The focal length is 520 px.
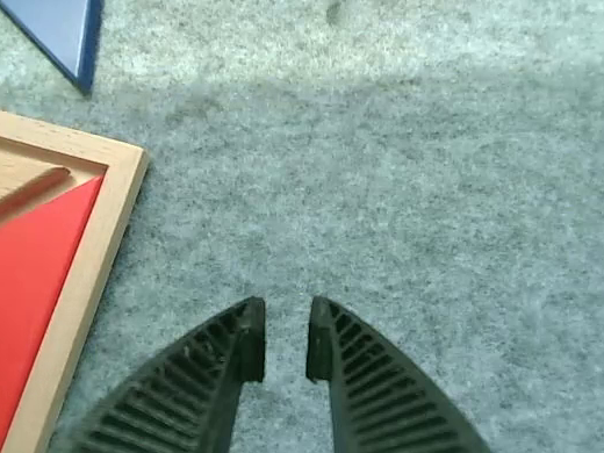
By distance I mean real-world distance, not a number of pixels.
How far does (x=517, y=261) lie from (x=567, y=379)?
0.039 metres

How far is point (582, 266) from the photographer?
175mm

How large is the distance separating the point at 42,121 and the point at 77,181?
1.25 inches

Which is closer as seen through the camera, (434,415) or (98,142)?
(434,415)

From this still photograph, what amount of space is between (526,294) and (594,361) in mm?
28

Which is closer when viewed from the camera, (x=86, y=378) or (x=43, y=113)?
(x=86, y=378)

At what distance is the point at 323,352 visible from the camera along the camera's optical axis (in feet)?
0.376

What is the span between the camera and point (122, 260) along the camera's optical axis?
0.179m

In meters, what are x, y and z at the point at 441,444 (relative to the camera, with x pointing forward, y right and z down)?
(0.081, 0.021, 0.033)

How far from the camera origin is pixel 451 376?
16.8 centimetres

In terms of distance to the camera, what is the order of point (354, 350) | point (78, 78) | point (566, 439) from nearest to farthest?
point (354, 350) → point (566, 439) → point (78, 78)

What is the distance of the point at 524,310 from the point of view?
0.172m

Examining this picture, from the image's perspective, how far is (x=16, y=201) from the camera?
7.04 inches

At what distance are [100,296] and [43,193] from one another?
4.1 cm

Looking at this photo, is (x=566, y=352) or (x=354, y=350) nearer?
(x=354, y=350)

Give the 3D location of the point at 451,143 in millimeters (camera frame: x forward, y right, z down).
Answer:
(186, 53, -30)

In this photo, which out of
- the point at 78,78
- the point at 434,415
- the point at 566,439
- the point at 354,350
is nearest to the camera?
the point at 434,415

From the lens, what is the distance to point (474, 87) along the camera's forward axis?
192mm

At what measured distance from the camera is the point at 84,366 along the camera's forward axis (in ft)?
0.561

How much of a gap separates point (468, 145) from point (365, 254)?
0.054m

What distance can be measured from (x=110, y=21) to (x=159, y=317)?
0.116 meters

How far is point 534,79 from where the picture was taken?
19.2cm

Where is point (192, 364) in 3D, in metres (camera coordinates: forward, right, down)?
(0.101, -0.021, 0.026)
